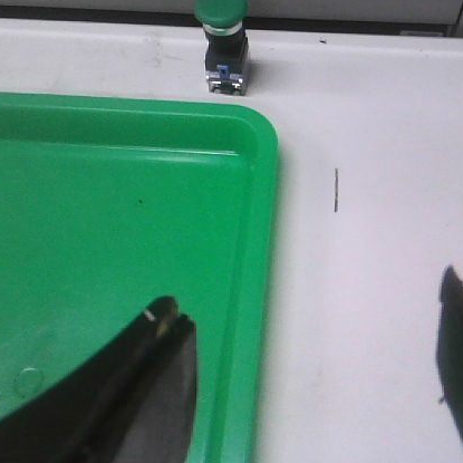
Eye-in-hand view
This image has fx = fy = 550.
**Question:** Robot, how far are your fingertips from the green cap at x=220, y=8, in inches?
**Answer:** The fingertips are 12.5 in from the green cap at x=220, y=8.

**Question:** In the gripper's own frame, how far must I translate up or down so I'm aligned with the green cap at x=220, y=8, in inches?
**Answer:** The up/down move of the end effector in its own frame that lines it up with the green cap at x=220, y=8 is 1.9 in up.

